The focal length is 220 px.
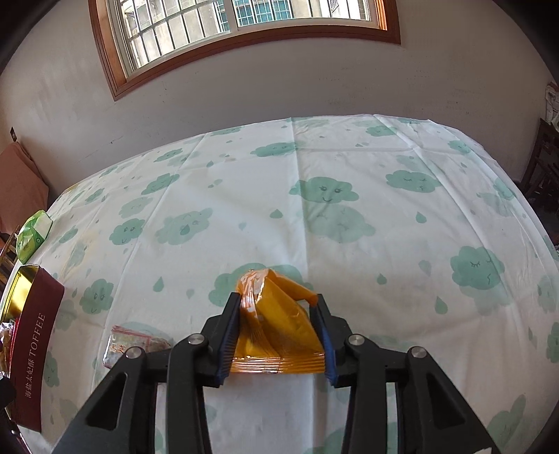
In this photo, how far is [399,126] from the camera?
0.304 metres

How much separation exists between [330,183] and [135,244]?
223mm

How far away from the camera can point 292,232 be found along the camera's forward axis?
0.578ft

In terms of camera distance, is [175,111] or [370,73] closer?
[370,73]

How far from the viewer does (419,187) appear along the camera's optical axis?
19.1 centimetres

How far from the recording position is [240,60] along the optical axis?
28.10 inches

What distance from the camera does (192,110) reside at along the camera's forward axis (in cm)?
89.9

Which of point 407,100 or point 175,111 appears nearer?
point 407,100

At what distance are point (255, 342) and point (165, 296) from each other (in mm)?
96

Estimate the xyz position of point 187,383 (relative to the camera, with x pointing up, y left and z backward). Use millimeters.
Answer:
(-45, 27, -52)

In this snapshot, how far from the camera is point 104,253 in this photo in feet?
0.675

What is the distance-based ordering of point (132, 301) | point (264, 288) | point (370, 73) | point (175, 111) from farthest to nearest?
point (175, 111) > point (370, 73) > point (132, 301) > point (264, 288)

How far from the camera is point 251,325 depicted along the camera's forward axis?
0.324 ft

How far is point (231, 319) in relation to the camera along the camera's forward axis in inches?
3.68

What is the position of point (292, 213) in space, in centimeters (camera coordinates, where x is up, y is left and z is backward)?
(2.5, -1.5, -19.1)

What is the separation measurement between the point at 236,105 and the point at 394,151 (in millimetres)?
910

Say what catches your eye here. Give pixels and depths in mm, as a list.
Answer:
- worktop [349,244]: 159 mm

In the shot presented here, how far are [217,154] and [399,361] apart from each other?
33.6cm
